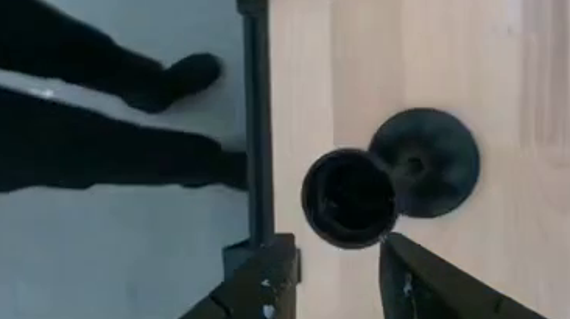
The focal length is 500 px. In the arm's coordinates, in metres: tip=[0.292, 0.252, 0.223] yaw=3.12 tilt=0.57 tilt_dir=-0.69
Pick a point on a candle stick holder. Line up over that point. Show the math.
Candle stick holder: pixel (385, 187)
Going straight down, the gripper lands at: (463, 192)
Gap right in the image ≈ -0.004 m
Gap up in the image ≈ 0.011 m
Image right, in the arm's axes = (cos(yaw), sin(yaw)) = (cos(3.12), sin(3.12)) = (-1.000, 0.022)
Image up, in the arm's axes = (-sin(yaw), cos(yaw)) = (-0.022, -1.000)
Move = gap right * image right + gap up * image up = -0.004 * (-1.000, 0.022) + 0.011 * (-0.022, -1.000) = (0.004, -0.011) m
Target = tip + move = (0.292, 0.252) + (0.004, -0.011) = (0.296, 0.241) m
Length of the move = sqrt(0.004^2 + (-0.011)^2) = 0.012 m
Lined up before the move (within 0.02 m)? 0.012 < 0.02, so yes
